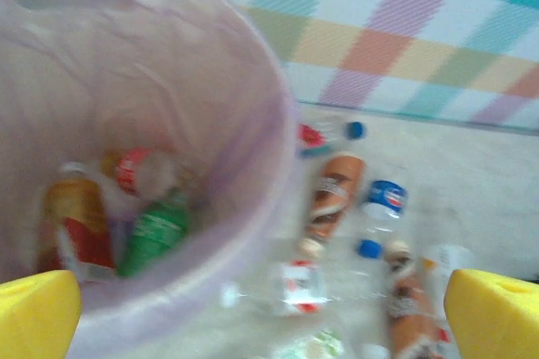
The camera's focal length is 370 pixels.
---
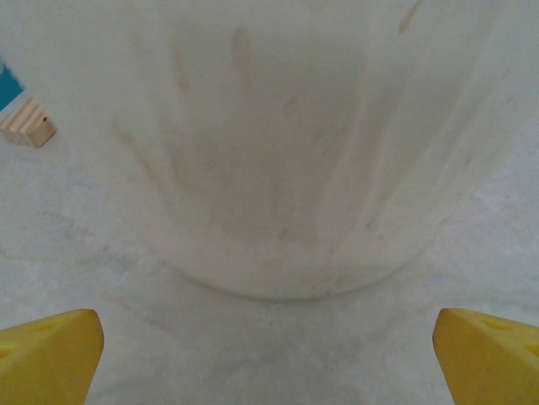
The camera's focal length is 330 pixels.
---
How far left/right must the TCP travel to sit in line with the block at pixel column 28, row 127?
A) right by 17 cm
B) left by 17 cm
B)
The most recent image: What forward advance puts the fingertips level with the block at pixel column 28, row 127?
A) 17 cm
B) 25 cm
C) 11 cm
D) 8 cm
A)
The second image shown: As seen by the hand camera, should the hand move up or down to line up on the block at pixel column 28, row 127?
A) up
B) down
A)
